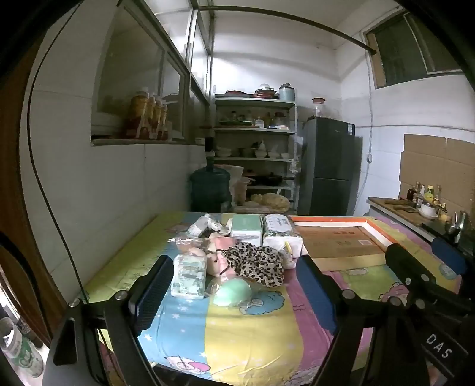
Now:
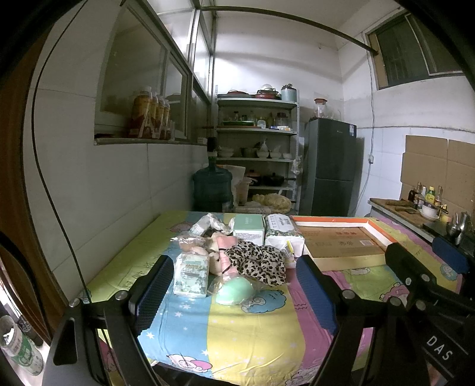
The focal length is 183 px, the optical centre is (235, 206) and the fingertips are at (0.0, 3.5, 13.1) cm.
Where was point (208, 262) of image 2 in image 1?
[205, 263]
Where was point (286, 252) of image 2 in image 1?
[285, 253]
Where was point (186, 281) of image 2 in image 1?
[184, 283]
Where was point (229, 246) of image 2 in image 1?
[227, 247]
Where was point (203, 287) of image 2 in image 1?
[200, 289]
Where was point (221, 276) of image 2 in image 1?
[218, 277]
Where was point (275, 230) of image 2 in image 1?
[273, 230]
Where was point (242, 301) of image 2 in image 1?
[240, 303]
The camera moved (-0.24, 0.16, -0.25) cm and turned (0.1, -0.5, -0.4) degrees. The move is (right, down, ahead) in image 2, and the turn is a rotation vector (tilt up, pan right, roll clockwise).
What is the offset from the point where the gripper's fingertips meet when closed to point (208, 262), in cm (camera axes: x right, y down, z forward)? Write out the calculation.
Match in image 1: (205, 263)
Lens distortion: small
Corrected for the turn = (205, 263) rotated by (-0.1, 0.5, 0.4) degrees = (206, 263)
Parallax in x = 206 - 208 = -2 px, too small to triangulate
Depth by eye ~ 30.0 cm
Right of the camera ~ -4.7 cm
Down from the camera ~ 9.5 cm
Offset = (right, down, depth) - fingertips = (-4.7, 9.5, 30.0) - (0.0, 3.5, 13.1) = (-4.7, 6.0, 16.9) cm
Between the fingers? no
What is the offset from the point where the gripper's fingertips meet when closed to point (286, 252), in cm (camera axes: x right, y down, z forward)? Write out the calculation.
Match in image 1: (285, 253)
Lens distortion: small
Corrected for the turn = (285, 253) rotated by (-0.1, 0.5, 0.4) degrees = (286, 254)
Parallax in y = 254 - 252 = 2 px, too small to triangulate
Depth by eye ~ 33.6 cm
Right of the camera ~ 9.9 cm
Down from the camera ~ 8.9 cm
Offset = (right, down, depth) - fingertips = (9.9, 8.9, 33.6) - (0.0, 3.5, 13.1) = (9.9, 5.4, 20.5) cm
Between the fingers? no
